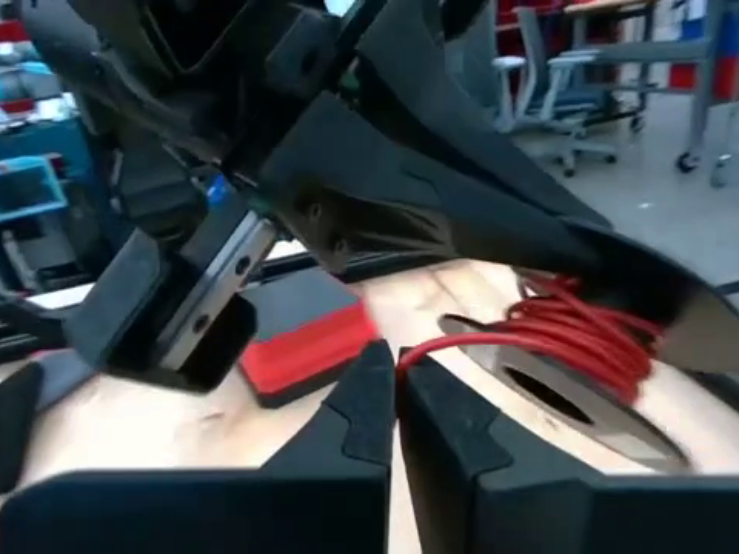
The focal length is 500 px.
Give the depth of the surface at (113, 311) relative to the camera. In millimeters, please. 118 mm
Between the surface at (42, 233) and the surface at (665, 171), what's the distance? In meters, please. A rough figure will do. 3.34 m
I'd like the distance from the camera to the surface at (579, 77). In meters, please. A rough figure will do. 3.33 m
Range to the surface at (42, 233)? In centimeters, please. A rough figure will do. 218 cm
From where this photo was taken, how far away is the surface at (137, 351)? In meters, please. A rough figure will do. 0.13 m
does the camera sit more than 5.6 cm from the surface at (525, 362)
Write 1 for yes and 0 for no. 1
